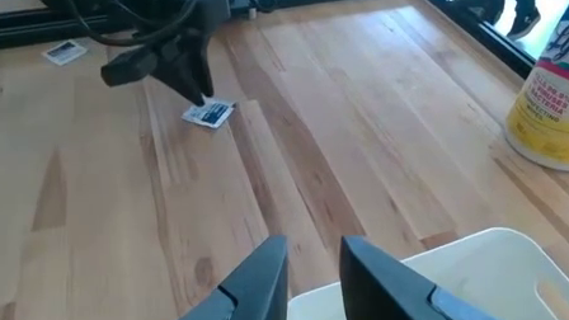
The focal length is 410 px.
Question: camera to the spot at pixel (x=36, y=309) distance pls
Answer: About 32.4 centimetres.

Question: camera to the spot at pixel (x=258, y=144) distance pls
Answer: About 46.8 centimetres.

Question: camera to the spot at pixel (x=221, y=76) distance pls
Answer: About 56.1 centimetres.

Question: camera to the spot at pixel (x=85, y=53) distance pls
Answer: About 59.4 centimetres.

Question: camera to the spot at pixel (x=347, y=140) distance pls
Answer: About 47.7 centimetres.

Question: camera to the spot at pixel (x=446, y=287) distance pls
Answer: About 30.4 centimetres.

